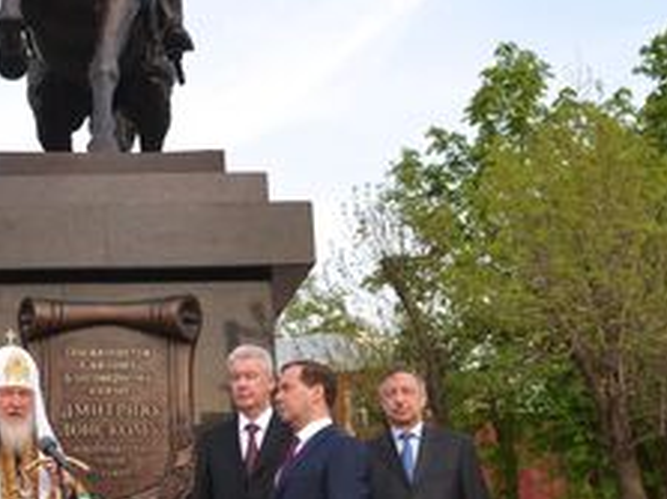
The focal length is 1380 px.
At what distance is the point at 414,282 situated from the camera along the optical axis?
30457mm

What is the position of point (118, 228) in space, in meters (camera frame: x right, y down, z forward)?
(-1.15, -0.12, 7.41)

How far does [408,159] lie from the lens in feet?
108

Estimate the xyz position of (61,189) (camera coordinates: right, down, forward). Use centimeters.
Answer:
(-151, -34, 761)

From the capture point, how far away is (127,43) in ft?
27.8

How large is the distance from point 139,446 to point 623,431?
1823cm

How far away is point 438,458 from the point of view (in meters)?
6.63

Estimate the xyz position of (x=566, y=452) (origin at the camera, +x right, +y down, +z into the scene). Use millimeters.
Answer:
(4997, 4456, 31218)

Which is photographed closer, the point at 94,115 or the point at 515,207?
the point at 94,115

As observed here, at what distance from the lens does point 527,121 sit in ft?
104

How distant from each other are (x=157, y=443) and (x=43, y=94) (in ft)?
9.25

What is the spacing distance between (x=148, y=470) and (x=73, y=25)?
2.83 m

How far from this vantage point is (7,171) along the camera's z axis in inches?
310

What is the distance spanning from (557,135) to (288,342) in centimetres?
1369

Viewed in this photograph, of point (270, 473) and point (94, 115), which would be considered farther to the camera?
point (94, 115)

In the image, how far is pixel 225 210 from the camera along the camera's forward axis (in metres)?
7.52

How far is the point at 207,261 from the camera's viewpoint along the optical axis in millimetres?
7393

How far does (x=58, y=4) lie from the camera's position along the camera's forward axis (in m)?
8.13

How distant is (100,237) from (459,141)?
25942mm

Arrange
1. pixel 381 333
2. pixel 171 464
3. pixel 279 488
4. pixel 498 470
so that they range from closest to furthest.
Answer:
pixel 279 488
pixel 171 464
pixel 381 333
pixel 498 470

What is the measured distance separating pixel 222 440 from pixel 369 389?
2436cm

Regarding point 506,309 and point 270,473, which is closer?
point 270,473

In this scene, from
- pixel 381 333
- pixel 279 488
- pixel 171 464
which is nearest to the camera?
pixel 279 488
